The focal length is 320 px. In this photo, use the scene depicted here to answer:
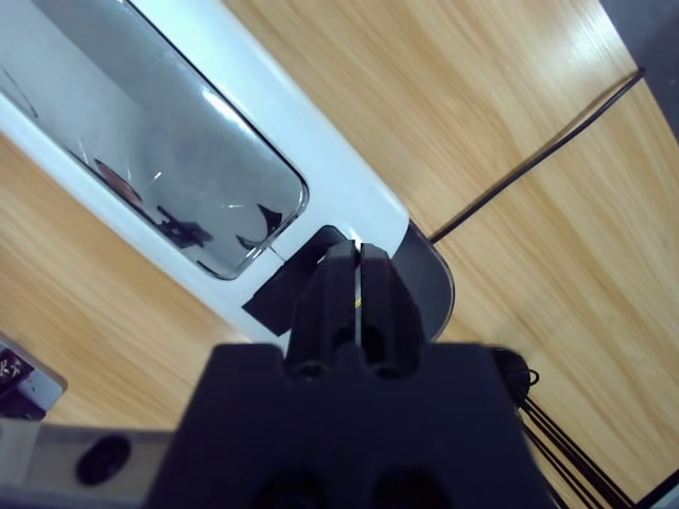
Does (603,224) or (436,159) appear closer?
(436,159)

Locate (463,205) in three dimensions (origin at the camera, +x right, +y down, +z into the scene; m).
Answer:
(0.124, -0.070, 0.342)

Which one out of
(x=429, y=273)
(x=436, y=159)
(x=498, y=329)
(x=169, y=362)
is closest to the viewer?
(x=429, y=273)

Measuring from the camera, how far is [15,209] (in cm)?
29.7

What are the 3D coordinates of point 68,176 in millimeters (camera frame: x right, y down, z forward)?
(-99, -33, 109)

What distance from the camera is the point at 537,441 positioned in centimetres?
43.8

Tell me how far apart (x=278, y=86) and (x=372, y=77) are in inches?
9.04

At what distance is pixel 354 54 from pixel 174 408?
1.406 ft

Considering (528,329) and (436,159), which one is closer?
(436,159)

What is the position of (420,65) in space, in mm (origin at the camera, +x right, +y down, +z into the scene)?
(70, -198, 304)

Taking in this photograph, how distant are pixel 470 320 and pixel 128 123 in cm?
37.0

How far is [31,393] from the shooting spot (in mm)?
336

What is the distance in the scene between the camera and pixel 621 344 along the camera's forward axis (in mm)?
410

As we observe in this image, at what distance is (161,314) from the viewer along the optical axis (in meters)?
0.338

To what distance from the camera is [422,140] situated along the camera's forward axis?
321 millimetres

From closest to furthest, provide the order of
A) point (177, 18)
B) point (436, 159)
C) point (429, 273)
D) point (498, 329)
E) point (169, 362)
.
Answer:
point (177, 18) → point (429, 273) → point (436, 159) → point (169, 362) → point (498, 329)

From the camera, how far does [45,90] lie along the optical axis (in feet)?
0.320

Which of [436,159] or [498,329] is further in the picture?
[498,329]

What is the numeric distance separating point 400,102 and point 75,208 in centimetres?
33.4

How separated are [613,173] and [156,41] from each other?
1.443 feet

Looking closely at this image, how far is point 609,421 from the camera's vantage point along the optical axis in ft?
1.460

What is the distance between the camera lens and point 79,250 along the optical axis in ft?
1.028

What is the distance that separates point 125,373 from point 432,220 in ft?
1.251
